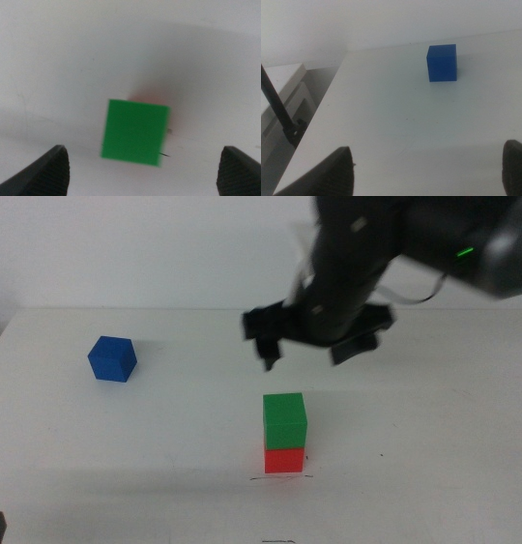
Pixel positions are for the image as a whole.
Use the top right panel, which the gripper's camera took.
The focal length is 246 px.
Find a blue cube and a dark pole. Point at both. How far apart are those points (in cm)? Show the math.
Blue cube: pixel (442, 62), depth ≈ 40.8 cm
Dark pole: pixel (269, 93), depth ≈ 41.0 cm
Difference across the image ≈ 29.0 cm
Depth difference = 41.0 − 40.8 = 0.2 cm
Distance = √(difference across the image² + depth difference²) = √(29.0² + 0.2²) = 29.0 cm
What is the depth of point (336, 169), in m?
0.099
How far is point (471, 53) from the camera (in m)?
0.519
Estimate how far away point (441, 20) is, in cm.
57.3
